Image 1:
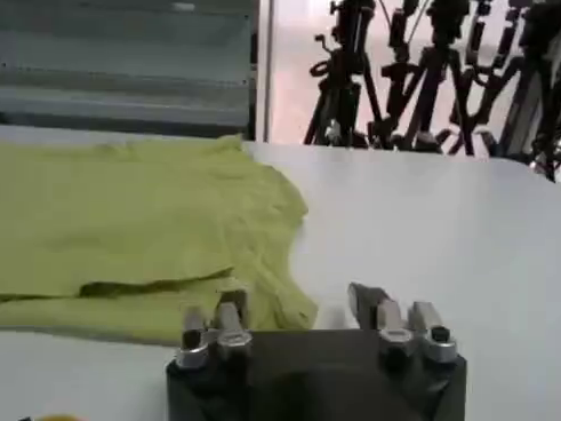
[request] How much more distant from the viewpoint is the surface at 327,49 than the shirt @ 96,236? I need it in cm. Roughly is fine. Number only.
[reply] 79
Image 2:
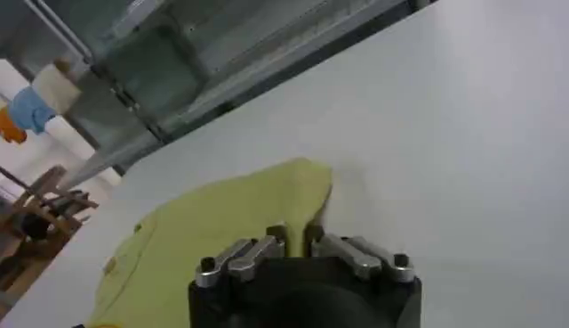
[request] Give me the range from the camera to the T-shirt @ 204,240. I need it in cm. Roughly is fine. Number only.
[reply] 30
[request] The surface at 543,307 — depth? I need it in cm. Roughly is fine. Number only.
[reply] 12
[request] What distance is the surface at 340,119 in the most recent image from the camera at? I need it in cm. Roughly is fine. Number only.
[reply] 33
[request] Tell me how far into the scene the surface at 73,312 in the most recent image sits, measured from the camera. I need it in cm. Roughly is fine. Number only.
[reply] 35
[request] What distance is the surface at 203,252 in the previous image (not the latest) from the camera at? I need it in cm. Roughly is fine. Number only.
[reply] 28
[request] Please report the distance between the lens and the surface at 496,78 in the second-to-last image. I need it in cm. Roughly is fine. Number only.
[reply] 115
